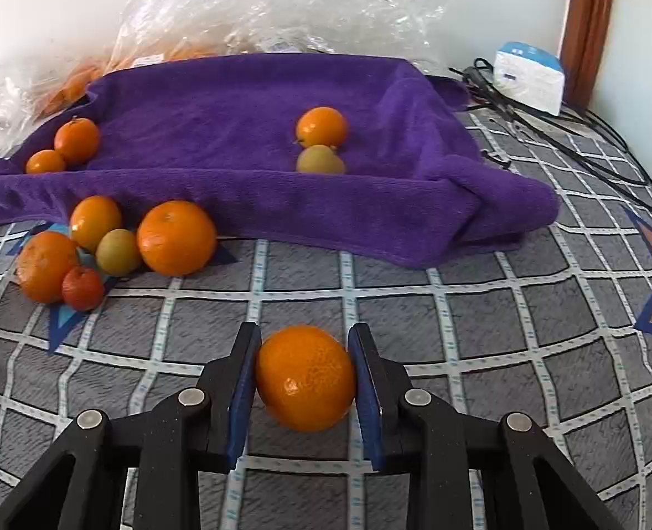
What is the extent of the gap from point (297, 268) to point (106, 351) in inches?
3.99

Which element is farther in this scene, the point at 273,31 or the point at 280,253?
the point at 273,31

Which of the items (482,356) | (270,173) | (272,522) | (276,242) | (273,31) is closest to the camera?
(272,522)

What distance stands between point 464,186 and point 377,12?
30.9cm

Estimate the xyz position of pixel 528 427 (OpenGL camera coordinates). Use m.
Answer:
(0.049, -0.040, -0.066)

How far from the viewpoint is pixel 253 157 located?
218mm

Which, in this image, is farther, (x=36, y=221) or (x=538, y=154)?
(x=538, y=154)

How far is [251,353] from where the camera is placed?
10.0 cm

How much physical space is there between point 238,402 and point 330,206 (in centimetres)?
10.3

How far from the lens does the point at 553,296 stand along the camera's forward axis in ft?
0.485

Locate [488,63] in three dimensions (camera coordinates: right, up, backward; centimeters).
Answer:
(24.1, 28.5, -39.1)

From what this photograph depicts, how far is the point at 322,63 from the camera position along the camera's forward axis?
0.932ft

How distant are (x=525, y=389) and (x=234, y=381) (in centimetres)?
11.8

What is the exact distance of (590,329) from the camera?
130 mm

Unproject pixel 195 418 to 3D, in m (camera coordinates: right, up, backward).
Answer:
(-0.030, -0.037, -0.071)

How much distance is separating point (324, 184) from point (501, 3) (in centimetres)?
48.2

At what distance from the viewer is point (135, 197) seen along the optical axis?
16.4cm

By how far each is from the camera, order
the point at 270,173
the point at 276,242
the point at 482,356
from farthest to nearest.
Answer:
1. the point at 276,242
2. the point at 270,173
3. the point at 482,356

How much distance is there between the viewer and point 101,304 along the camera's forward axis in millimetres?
148

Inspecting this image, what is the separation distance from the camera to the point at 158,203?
165mm

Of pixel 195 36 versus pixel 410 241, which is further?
pixel 195 36

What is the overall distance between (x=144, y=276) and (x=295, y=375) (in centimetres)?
11.3

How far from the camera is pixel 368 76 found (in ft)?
0.928
